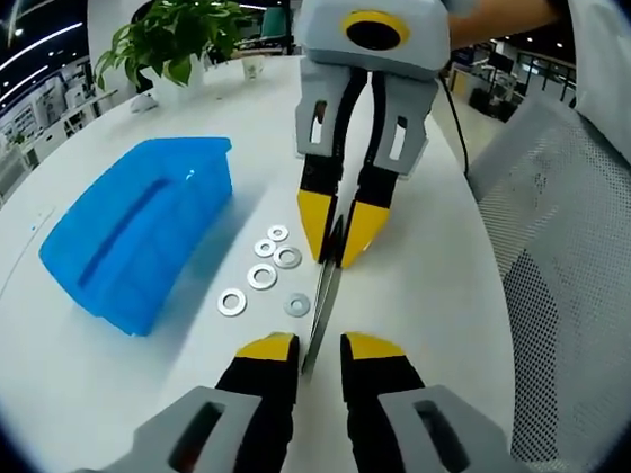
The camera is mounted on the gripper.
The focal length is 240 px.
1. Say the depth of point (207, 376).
It's roughly 4.2 in from the lens.
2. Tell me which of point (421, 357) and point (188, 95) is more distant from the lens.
I'd go with point (188, 95).
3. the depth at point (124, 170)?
6.8 in, roughly.
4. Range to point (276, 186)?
The depth is 8.7 in.
